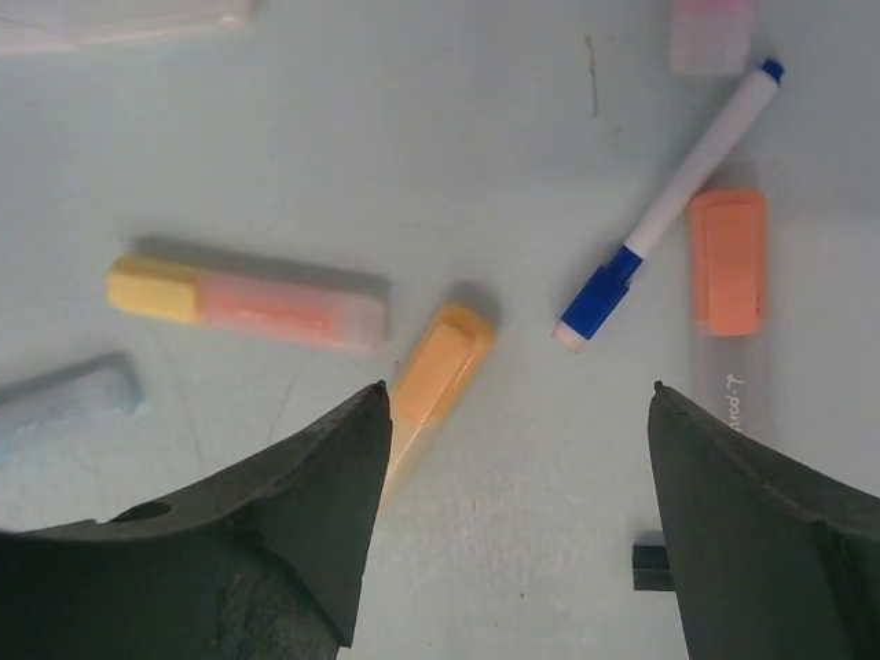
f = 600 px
vertically in the picture, does the orange highlighter at [728, 212] go down or up to reach the yellow highlighter at [457, 343]? down
which way does the orange highlighter at [728, 212] need to move to get to the pink highlighter at [323, 316]? left or right? left
Seen from the wrist camera, is moving the yellow highlighter at [457, 343] toward the orange highlighter at [728, 212] a move to the right or to the left? right
Is the pink highlighter at [323, 316] narrow enough for gripper fingers that max out at 9 millimetres? No.
Determine whether the orange highlighter at [728, 212] is down or up from the pink highlighter at [323, 316] in the image. up
